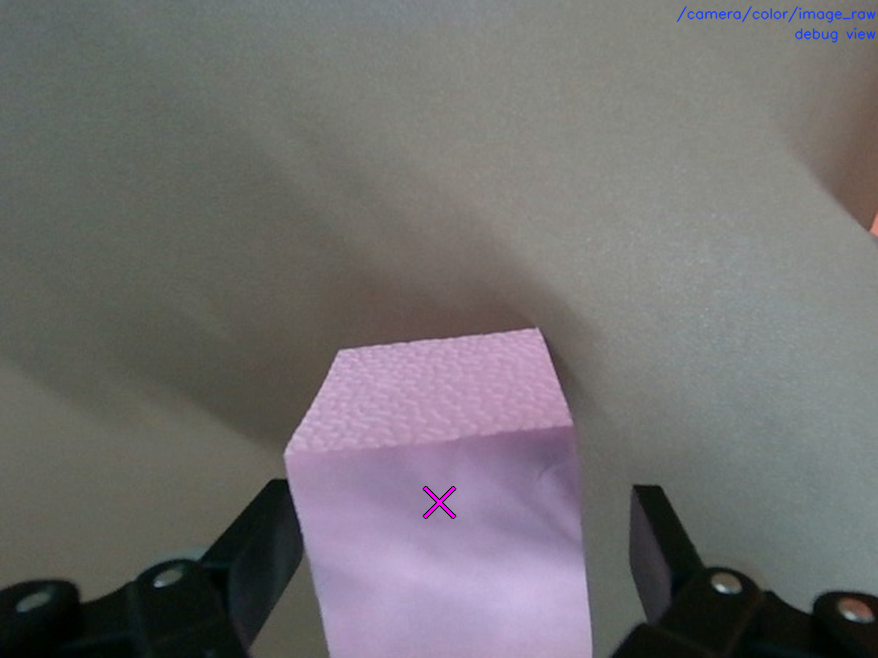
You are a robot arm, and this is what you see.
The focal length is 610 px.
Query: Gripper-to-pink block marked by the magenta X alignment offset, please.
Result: The move is 0.3 cm to the left and 2.2 cm up.
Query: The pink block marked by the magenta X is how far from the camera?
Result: Roughly 12.4 cm.
